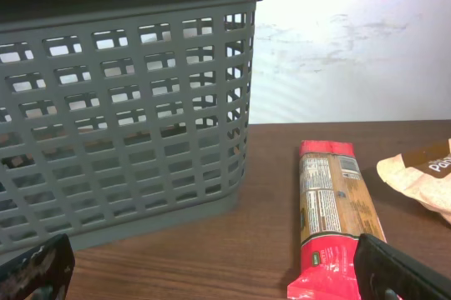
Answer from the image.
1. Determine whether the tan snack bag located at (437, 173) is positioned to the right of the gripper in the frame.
Yes
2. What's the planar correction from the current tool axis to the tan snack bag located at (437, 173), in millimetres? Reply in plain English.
In gripper coordinates, pointing the fingers straight at the tan snack bag located at (437, 173) calls for a shift of 261 mm right and 88 mm down.
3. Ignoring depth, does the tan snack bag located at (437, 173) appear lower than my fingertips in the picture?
No.
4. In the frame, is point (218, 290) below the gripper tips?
Yes.
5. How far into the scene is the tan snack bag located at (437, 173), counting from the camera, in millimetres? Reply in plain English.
The distance between the lens and the tan snack bag located at (437, 173) is 319 mm.
